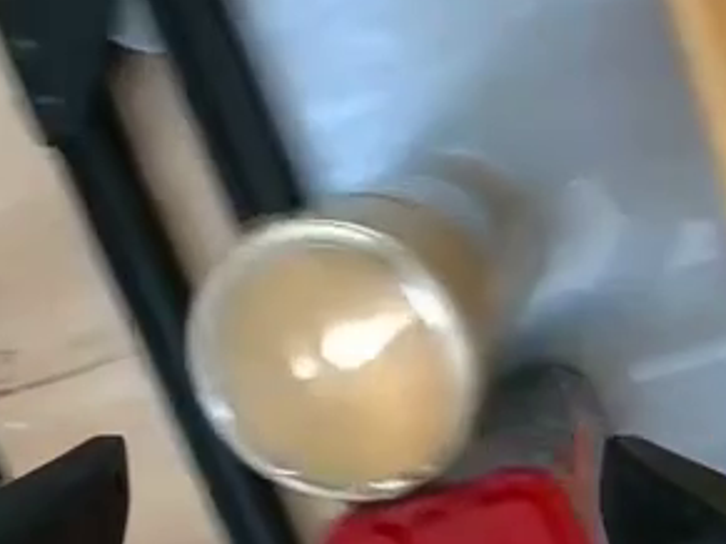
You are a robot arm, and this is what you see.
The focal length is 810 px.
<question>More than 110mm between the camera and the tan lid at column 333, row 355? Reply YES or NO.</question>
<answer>YES.</answer>
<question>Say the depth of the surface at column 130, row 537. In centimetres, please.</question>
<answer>33.0cm.</answer>
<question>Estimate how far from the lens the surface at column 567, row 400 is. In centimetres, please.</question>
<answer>23.6cm.</answer>
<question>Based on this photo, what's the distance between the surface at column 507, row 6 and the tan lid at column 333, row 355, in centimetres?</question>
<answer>12.7cm.</answer>
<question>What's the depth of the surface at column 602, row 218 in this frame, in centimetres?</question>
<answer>24.1cm.</answer>
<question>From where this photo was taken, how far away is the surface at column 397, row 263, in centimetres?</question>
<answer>14.9cm.</answer>
